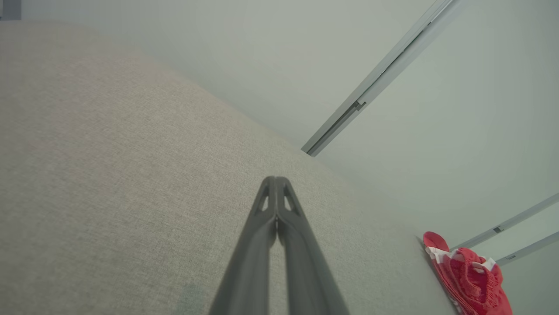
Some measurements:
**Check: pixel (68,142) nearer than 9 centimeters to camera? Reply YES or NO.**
NO

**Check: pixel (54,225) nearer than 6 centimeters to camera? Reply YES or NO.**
NO

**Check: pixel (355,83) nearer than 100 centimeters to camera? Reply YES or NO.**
YES

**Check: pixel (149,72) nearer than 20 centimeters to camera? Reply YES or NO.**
NO

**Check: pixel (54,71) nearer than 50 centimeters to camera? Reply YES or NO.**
YES

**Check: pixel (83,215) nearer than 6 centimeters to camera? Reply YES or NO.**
NO

